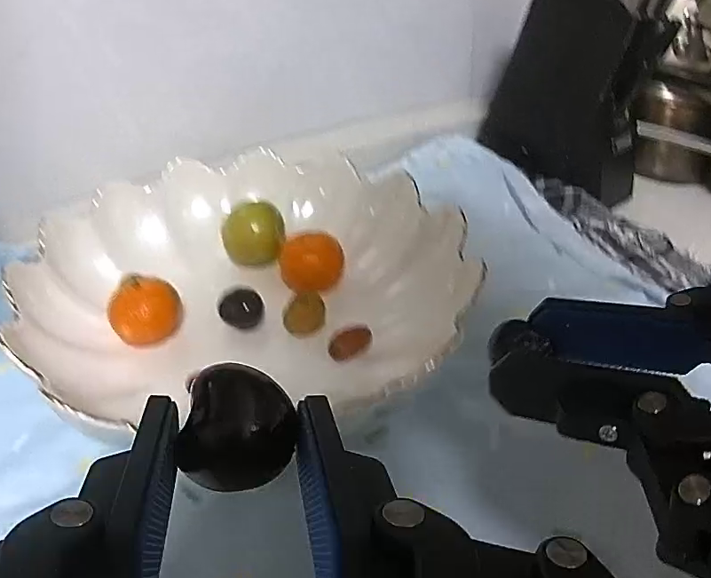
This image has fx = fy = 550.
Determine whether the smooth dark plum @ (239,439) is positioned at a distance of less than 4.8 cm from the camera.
No

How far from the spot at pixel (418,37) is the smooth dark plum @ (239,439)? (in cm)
50.5 cm

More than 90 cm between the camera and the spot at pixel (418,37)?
No

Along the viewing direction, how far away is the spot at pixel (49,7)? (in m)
0.300 m

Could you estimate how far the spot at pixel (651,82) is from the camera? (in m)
0.527 m

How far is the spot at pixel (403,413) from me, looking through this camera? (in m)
0.304 m

